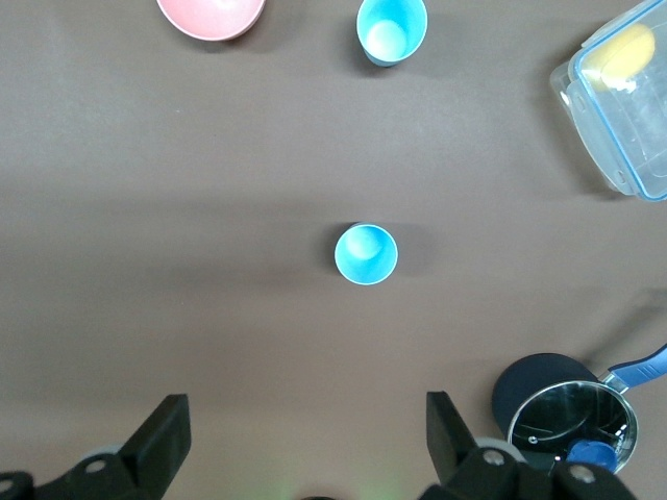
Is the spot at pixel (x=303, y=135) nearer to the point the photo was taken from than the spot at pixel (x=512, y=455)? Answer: Nope.
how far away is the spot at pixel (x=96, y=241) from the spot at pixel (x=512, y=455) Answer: 24.9 in.
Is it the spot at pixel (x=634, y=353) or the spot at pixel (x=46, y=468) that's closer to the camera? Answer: The spot at pixel (x=634, y=353).
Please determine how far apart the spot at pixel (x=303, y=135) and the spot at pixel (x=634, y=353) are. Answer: 22.8 in.
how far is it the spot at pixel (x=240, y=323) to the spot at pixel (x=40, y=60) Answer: 17.7 in.
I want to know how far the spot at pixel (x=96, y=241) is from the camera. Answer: 23.3 in.
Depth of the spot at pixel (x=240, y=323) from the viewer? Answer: 24.1 in.
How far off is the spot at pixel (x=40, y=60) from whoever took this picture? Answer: 21.0 in.
